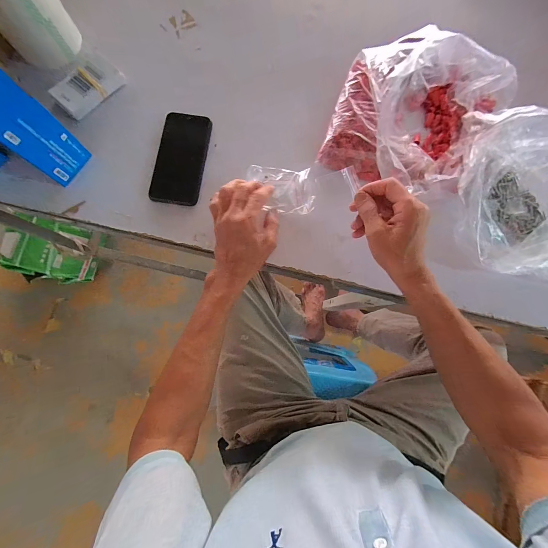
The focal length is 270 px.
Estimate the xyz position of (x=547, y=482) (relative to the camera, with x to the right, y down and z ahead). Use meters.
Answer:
(0.272, 0.208, 0.267)

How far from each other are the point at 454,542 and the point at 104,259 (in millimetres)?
1279

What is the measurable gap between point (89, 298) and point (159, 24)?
1.07 meters

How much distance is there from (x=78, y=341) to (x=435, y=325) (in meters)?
1.37

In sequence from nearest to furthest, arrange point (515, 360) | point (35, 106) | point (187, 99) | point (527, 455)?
point (527, 455) → point (35, 106) → point (187, 99) → point (515, 360)

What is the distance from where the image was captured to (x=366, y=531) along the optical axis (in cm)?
22.8

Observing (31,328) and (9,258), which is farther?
(31,328)

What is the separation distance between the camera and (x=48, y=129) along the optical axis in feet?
1.22

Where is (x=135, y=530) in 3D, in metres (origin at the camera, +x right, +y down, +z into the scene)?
(-0.115, 0.213, 0.223)

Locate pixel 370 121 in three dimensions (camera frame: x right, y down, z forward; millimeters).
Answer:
(155, -246, 434)

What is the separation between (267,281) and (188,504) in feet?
1.43

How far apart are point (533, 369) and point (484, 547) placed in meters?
1.26

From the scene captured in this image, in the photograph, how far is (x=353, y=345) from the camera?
3.724 ft

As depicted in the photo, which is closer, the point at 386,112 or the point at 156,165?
the point at 386,112

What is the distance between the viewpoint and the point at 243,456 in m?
0.46

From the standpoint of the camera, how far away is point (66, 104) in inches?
17.76

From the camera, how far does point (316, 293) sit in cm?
96.9

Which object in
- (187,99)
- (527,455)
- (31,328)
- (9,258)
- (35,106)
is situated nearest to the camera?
(527,455)

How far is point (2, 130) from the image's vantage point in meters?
0.32

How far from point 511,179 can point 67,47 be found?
79.2 centimetres

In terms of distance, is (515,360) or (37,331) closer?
(515,360)

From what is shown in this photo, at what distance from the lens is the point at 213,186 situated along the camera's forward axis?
43.6 cm

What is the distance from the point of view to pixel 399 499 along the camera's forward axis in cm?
26.9
